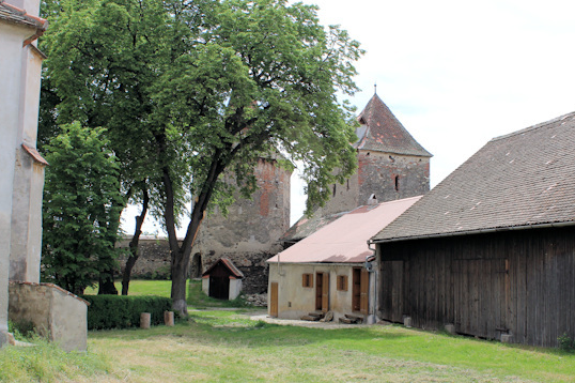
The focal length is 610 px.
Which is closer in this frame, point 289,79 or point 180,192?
point 289,79

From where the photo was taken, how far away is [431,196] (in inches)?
884

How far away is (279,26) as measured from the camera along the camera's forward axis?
873 inches

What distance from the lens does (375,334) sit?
18.6m

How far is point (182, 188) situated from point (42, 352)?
17.7 m

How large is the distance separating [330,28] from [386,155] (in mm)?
18466

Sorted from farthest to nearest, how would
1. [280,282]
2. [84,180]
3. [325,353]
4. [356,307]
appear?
[280,282] → [356,307] → [84,180] → [325,353]

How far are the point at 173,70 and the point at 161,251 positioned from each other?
2735 cm

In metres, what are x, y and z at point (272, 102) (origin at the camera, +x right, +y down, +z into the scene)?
(-0.53, -3.07, 21.11)

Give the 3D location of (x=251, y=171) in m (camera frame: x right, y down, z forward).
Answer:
(-1.58, -0.86, 26.96)

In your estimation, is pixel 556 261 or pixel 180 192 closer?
pixel 556 261

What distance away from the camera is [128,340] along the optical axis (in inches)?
649

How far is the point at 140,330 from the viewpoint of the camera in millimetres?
20381

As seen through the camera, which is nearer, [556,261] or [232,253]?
[556,261]

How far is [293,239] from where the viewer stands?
127 ft

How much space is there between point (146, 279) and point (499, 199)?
107ft

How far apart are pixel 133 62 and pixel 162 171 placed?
13.6 ft

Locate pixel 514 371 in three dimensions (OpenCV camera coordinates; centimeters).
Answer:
(420, 333, 1089)

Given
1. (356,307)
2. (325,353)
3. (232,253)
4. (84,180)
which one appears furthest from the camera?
(232,253)

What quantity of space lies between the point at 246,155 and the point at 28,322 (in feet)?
47.3

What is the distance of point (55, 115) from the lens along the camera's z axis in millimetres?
25203

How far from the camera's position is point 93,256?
65.7 feet

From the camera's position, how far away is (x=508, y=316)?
1613cm
